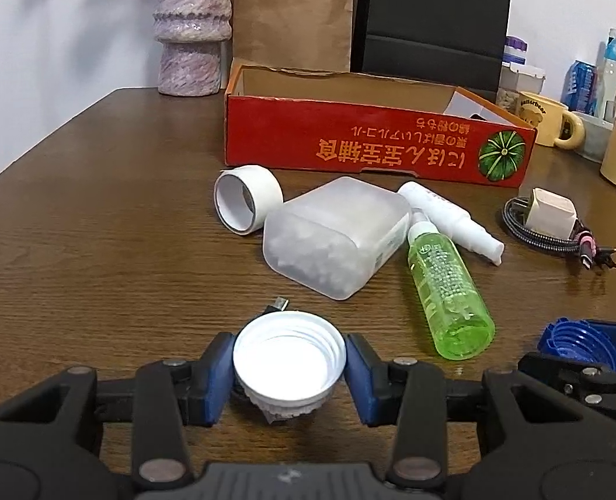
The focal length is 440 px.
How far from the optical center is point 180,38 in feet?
1.963

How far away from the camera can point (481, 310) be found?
0.205 meters

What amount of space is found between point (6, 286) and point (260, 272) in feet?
0.530

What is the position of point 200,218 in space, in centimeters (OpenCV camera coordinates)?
(-8.0, -2.3, 31.6)

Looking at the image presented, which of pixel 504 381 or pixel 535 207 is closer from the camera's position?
pixel 504 381

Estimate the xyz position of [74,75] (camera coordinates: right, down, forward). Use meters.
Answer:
(-0.459, -0.343, 0.721)

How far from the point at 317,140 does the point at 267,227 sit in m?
0.172

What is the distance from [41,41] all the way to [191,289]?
763 mm

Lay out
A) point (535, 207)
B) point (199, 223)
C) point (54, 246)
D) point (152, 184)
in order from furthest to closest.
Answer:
point (152, 184) > point (535, 207) > point (199, 223) > point (54, 246)

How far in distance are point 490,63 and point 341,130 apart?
1.468 feet

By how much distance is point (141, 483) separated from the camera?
0.055m

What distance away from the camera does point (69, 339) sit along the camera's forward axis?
196 millimetres

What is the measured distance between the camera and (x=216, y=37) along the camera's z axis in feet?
2.041

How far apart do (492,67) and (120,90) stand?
0.662 m

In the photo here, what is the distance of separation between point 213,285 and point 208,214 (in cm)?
9.1

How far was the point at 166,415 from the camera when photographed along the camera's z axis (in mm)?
76

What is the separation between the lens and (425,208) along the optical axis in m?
0.321

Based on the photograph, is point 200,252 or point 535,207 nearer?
point 200,252

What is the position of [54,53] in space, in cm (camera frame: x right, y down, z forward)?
(-49.8, -38.6, 69.2)

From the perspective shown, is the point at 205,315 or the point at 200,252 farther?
the point at 200,252

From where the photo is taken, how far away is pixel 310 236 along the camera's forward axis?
0.241 metres

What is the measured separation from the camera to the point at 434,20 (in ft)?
2.058

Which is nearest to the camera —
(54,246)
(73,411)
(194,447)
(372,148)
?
(73,411)
